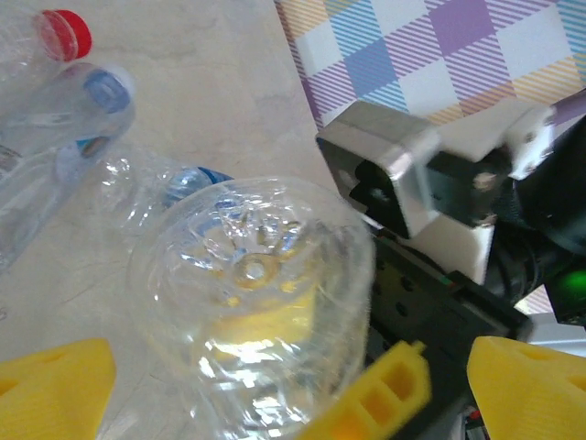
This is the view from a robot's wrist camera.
[request] How do I reposition the tool tip sideways and up or down so it's aimed at the blue-capped bottle at (56, 137)? Use a full sentence.
[reply] Depth aside, aligning with the blue-capped bottle at (56, 137) needs a move of 14 centimeters to the left and 2 centimeters up.
